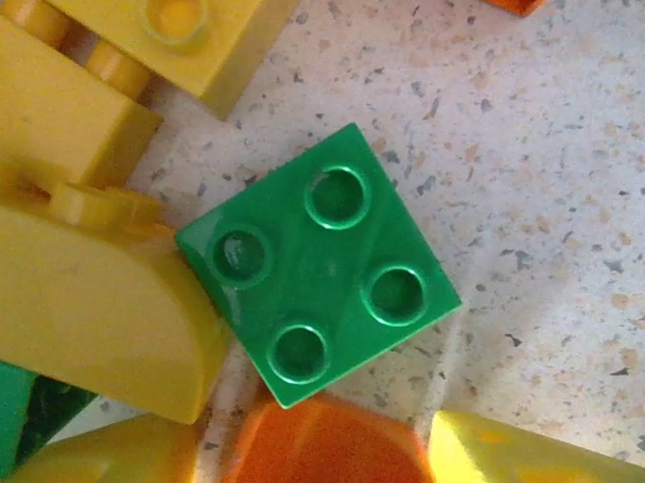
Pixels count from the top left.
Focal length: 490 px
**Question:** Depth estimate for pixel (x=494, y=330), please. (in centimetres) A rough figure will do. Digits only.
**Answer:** 9

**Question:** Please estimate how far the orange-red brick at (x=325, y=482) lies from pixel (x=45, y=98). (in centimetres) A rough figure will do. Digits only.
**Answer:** 7

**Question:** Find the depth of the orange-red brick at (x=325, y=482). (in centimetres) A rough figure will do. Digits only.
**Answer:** 8

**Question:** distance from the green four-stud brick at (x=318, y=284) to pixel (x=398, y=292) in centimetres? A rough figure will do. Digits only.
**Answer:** 1

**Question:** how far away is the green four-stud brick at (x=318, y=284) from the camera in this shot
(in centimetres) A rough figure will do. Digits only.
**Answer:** 7

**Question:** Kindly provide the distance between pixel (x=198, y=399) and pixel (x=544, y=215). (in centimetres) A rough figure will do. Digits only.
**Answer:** 7

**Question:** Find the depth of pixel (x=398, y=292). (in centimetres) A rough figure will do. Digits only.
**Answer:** 7

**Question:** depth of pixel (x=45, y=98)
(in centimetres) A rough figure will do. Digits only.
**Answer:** 7

